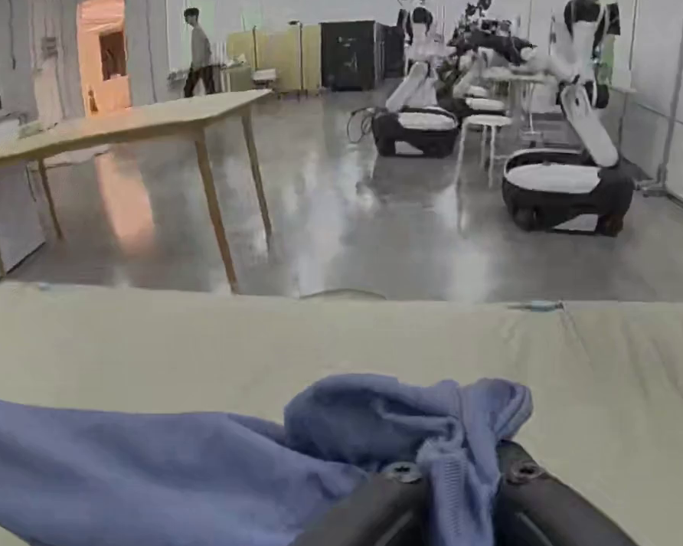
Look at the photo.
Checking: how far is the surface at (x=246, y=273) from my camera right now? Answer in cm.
Approximately 205.3 cm.
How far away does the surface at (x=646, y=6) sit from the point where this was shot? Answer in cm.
I'd say 228.5 cm.
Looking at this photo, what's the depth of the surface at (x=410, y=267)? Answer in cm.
Roughly 191.2 cm from the viewpoint.
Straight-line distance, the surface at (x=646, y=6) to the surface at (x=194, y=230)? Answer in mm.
I'd say 3590 mm.
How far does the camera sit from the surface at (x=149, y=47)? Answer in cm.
Looks like 584.0 cm.
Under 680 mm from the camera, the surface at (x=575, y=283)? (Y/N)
N
